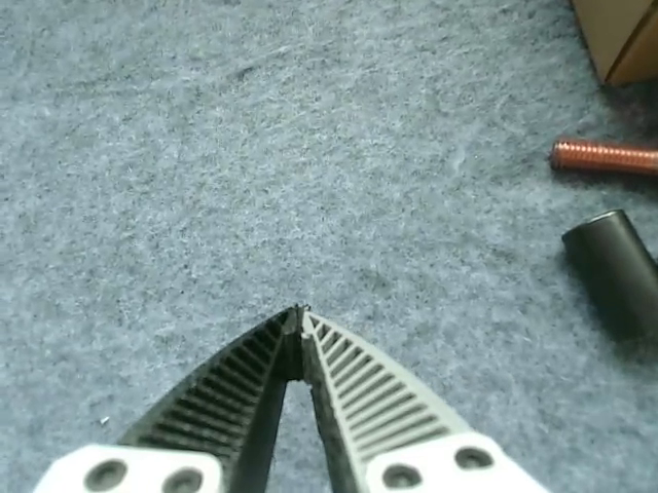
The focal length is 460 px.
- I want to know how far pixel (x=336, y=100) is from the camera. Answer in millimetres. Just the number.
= 171
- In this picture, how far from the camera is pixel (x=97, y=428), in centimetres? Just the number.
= 16.0
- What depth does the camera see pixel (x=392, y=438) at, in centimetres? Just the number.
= 8.2
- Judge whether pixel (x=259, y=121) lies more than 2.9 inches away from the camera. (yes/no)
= yes
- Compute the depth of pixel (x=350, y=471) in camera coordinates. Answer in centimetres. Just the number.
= 7.7
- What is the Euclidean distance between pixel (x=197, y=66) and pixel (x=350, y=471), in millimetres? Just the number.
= 166
